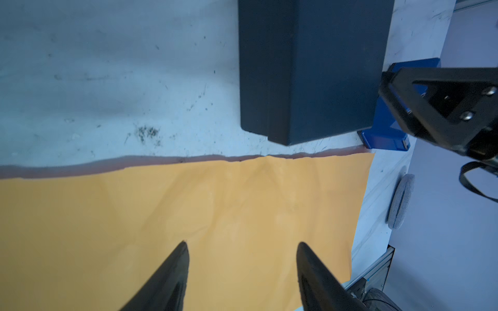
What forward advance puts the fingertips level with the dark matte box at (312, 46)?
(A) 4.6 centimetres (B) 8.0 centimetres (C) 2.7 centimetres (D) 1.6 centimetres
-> (B)
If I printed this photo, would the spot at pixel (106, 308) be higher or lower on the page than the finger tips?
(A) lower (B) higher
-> (A)
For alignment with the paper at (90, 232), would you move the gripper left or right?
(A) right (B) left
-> (B)
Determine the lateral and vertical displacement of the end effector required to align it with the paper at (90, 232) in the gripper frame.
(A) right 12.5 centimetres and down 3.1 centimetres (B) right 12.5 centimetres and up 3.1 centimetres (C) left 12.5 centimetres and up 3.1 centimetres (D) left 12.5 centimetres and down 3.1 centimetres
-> (D)
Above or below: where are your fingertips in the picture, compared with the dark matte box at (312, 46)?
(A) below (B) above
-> (A)
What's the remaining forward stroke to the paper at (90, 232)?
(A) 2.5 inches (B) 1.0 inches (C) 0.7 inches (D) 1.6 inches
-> (D)
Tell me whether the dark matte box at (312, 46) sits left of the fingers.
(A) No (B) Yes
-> (A)
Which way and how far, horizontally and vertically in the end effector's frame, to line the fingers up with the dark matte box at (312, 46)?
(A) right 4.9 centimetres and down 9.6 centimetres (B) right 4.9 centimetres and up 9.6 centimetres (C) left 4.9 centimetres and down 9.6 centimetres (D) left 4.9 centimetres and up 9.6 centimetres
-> (B)
